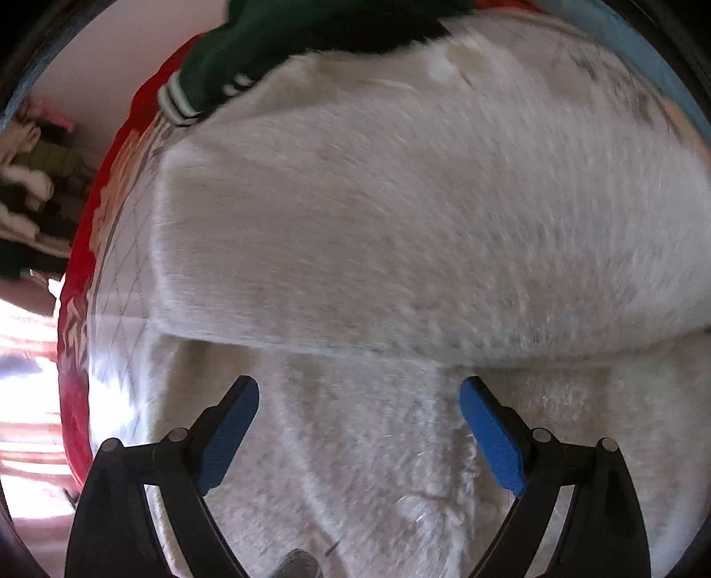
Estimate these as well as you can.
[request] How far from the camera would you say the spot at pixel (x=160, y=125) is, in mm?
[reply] 326 mm.
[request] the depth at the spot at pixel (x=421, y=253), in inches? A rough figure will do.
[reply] 4 in.
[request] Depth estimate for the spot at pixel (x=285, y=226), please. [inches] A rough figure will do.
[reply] 5 in.
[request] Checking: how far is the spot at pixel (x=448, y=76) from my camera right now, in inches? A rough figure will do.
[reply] 5 in.
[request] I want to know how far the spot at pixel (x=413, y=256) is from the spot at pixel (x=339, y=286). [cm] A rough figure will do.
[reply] 3 cm.
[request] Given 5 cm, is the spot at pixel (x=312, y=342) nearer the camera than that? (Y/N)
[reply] N.
